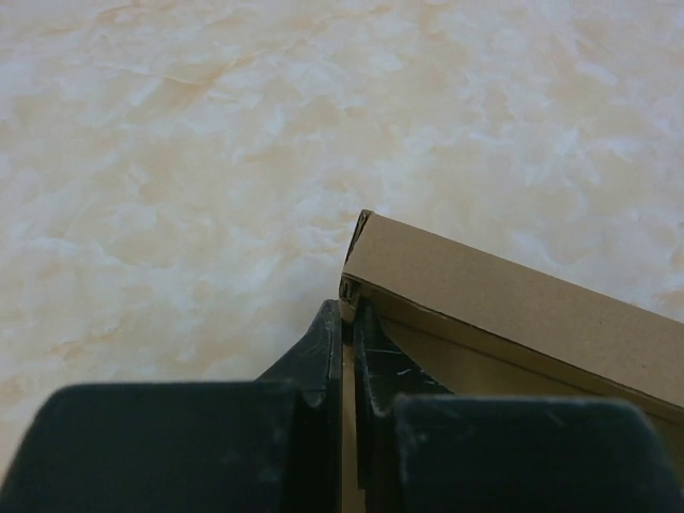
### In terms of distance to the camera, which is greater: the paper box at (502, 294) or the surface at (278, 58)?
The surface at (278, 58) is the farther one.

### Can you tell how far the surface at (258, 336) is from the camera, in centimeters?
The camera is 18.2 centimeters from the surface at (258, 336).

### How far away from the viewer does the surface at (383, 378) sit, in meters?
The surface at (383, 378) sits about 0.079 meters away.

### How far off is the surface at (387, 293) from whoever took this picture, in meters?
About 0.138 meters.

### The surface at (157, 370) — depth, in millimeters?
Depth: 176 millimeters.

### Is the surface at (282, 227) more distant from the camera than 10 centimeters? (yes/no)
yes

